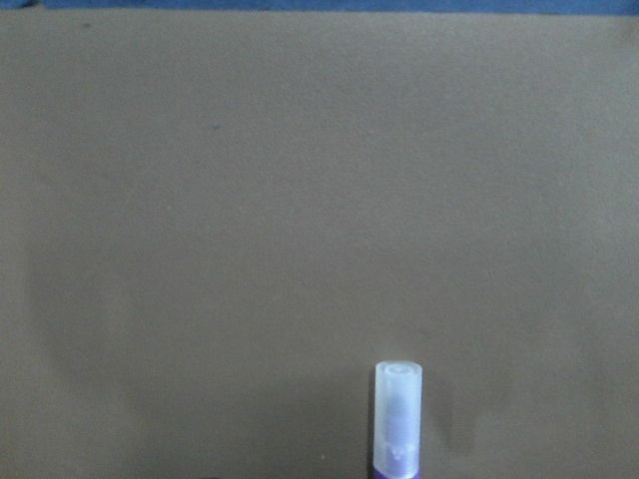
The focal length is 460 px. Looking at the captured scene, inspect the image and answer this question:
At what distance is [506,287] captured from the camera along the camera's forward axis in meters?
0.160

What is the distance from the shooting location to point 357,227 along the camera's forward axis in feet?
0.520

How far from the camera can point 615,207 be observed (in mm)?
157

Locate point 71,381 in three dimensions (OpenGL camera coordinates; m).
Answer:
(-0.089, -0.051, -0.164)

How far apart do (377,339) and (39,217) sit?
124 millimetres

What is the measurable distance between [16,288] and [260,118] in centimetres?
10.4

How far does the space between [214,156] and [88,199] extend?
1.80 inches

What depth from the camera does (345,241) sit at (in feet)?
0.521

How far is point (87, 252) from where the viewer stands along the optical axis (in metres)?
0.160

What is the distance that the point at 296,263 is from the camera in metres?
0.160

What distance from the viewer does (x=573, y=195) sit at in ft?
0.515

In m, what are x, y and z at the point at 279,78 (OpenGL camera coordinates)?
(-0.014, 0.053, -0.154)

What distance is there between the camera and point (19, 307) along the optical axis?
161 millimetres

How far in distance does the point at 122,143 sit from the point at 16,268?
5.8cm

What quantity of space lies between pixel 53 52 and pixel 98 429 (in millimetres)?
132

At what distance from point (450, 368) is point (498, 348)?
18mm

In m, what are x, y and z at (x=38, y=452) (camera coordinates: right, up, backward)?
(-0.102, -0.078, -0.166)

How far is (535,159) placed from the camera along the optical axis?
0.156 metres
